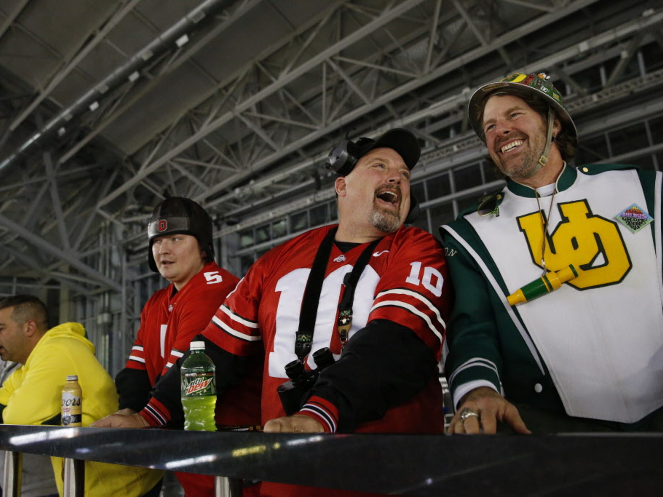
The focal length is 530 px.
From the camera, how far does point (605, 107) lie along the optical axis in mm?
7325

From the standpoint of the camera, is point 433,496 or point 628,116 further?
point 628,116

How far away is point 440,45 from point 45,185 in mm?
8021

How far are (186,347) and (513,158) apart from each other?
1455 mm

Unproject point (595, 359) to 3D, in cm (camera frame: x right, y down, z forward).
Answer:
(75, 31, 151)

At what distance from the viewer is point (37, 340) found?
3089 millimetres

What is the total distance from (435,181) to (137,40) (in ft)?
17.2

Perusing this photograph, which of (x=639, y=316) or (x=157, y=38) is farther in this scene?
(x=157, y=38)

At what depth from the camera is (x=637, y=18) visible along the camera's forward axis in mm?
6031

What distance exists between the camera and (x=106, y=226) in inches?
553

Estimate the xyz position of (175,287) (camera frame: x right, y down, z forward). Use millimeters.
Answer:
(-824, 204, 2793)

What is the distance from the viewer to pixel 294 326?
175 cm

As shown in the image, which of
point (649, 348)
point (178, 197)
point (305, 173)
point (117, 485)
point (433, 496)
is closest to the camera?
point (433, 496)

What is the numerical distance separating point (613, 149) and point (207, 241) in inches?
265

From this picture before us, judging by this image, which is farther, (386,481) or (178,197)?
(178,197)

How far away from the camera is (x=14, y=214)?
14035 mm

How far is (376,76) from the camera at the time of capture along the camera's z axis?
817cm

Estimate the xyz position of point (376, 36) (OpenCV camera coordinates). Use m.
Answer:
(0.67, -3.14, 7.90)

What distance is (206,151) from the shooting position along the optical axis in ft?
35.7

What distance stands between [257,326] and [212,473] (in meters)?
0.96

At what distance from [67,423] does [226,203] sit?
9026 mm

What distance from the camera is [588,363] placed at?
59.9 inches

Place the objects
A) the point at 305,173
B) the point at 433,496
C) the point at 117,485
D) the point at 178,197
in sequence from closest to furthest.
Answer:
the point at 433,496
the point at 117,485
the point at 178,197
the point at 305,173
